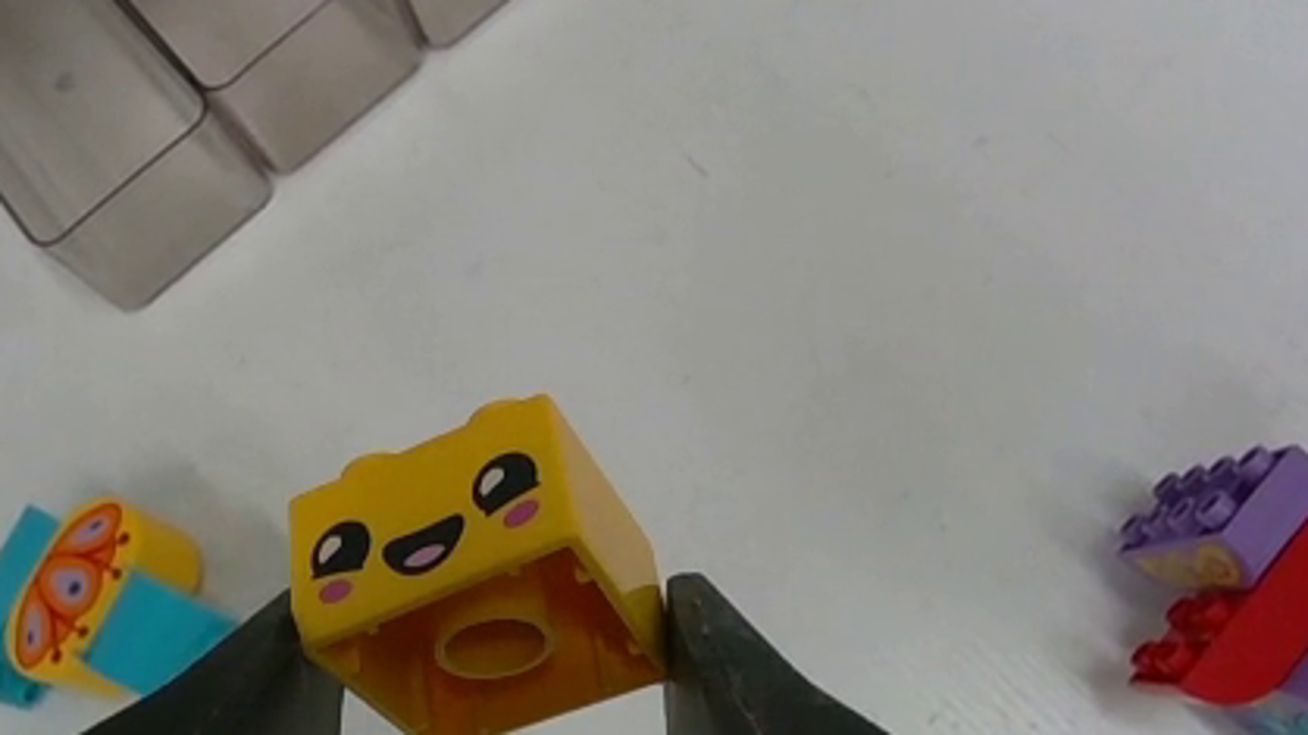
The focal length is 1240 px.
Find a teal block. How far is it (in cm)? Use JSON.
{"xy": [161, 630], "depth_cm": 37.1}
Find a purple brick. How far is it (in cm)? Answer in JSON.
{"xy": [1218, 520], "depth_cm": 31.0}
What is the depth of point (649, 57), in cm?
46.3
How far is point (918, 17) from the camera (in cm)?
44.6
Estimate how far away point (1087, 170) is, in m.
0.42
